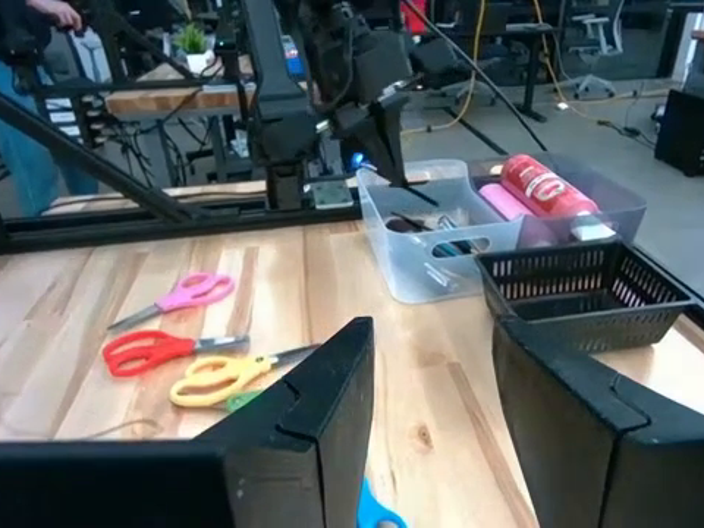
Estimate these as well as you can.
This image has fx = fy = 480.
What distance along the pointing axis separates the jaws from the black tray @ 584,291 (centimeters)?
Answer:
The black tray @ 584,291: 35.1 cm.
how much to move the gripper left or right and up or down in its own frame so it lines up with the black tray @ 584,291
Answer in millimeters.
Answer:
It's 178 mm right and 145 mm down.
